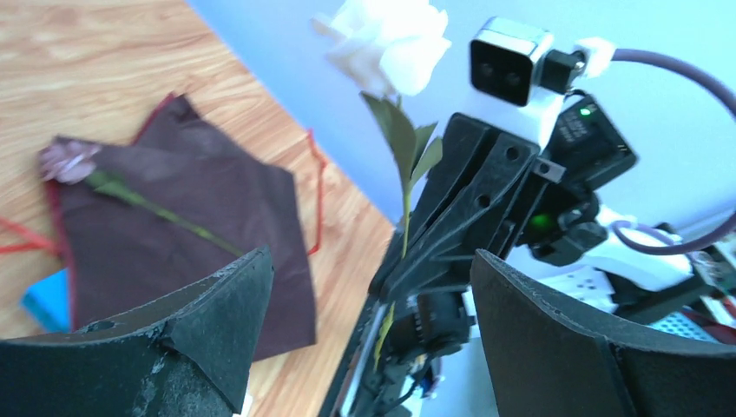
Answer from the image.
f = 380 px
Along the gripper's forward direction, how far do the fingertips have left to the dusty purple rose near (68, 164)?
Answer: around 16.9 centimeters
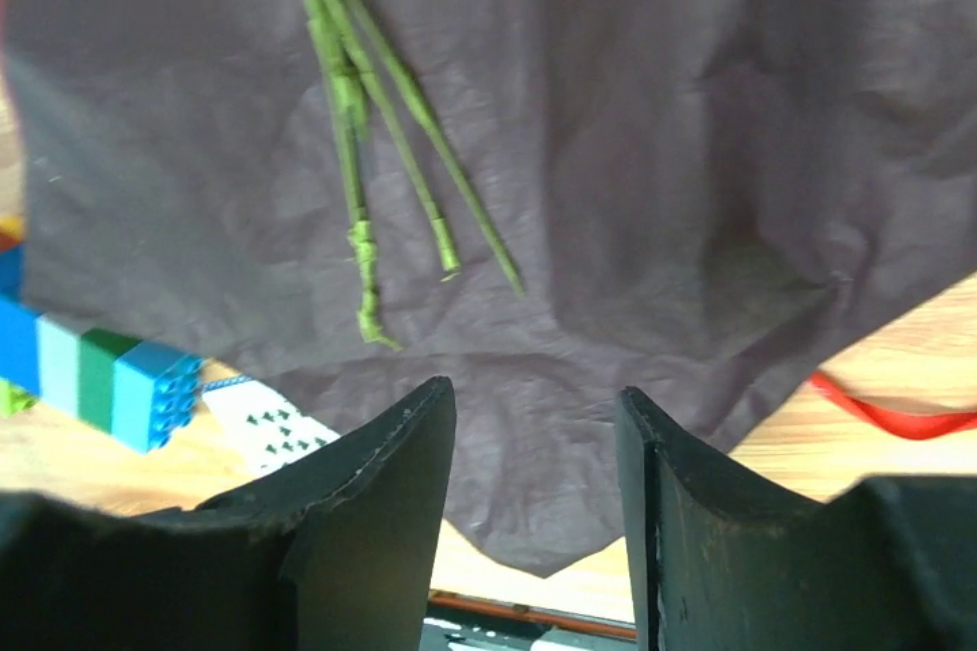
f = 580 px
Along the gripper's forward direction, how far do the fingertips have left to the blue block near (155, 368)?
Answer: around 7.3 centimeters
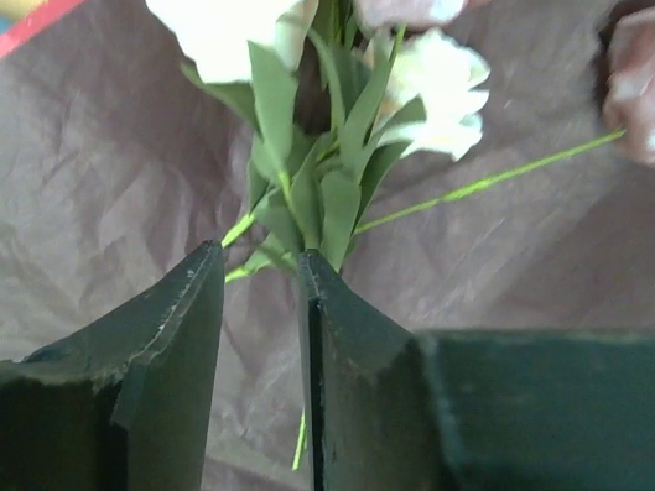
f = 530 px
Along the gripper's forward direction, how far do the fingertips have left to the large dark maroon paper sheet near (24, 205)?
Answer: around 3.0 centimeters
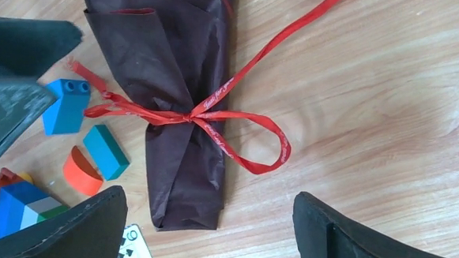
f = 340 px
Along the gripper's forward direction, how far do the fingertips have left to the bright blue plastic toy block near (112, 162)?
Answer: around 11.2 centimeters
